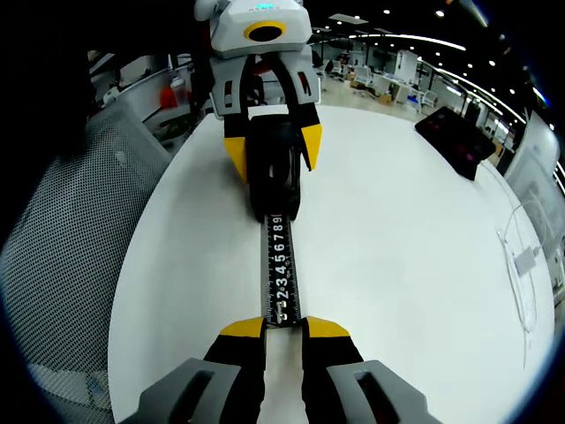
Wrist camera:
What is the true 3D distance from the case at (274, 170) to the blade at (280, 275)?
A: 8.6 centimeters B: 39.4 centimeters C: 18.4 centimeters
A: 8.6 centimeters
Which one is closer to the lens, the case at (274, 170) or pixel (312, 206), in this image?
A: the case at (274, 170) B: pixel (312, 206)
A: the case at (274, 170)
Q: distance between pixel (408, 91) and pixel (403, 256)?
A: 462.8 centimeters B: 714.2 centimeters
A: 462.8 centimeters
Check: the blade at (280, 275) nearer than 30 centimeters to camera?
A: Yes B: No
A: Yes
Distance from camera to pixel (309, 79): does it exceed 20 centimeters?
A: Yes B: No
B: No
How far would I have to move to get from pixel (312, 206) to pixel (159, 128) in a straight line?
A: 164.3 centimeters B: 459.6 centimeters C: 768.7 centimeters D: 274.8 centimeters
A: 164.3 centimeters
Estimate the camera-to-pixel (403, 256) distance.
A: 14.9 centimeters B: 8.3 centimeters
A: 14.9 centimeters
